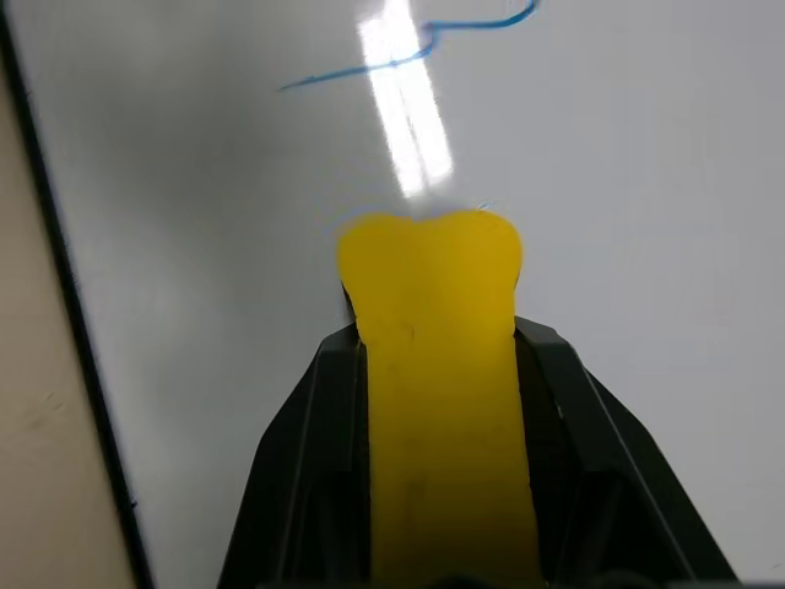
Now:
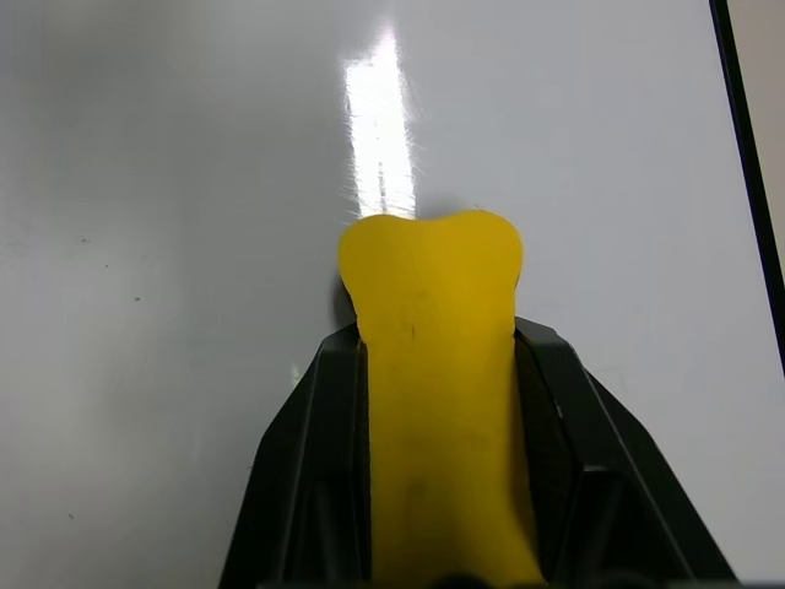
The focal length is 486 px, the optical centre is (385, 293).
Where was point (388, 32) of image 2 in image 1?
out of view
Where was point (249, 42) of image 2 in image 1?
out of view
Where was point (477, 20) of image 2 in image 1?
out of view
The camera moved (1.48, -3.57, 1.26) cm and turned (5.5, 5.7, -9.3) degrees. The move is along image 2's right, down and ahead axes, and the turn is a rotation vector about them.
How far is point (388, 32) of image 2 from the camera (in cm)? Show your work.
In image 1: out of view, so can't triangulate
Depth by eye ≈ 11.6 cm
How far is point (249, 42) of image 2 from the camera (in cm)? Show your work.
In image 1: out of view, so can't triangulate
Depth by eye ≈ 11.1 cm
